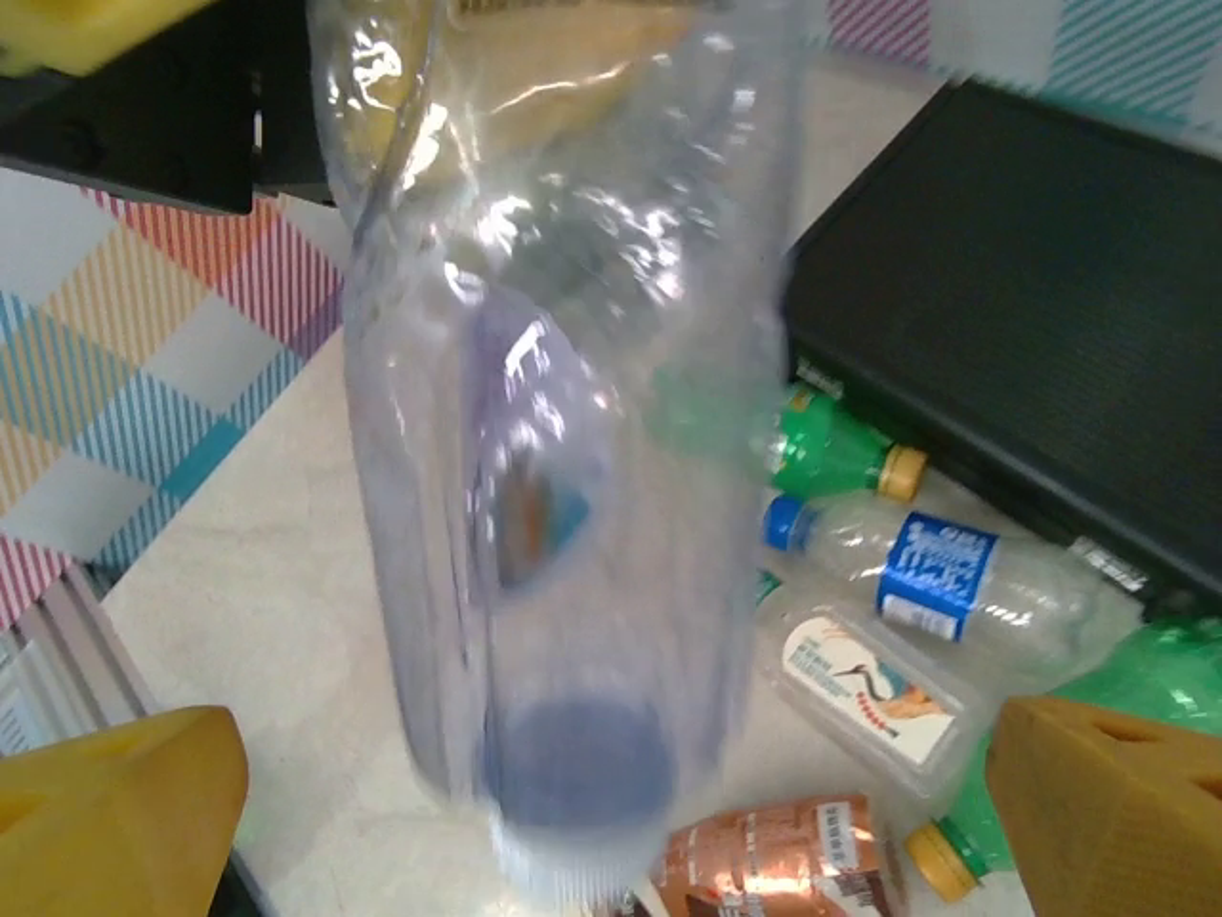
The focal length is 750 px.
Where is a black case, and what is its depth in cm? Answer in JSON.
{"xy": [1032, 287], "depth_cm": 38.4}
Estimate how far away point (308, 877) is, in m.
0.463
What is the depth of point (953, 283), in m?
0.400
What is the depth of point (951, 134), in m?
0.438
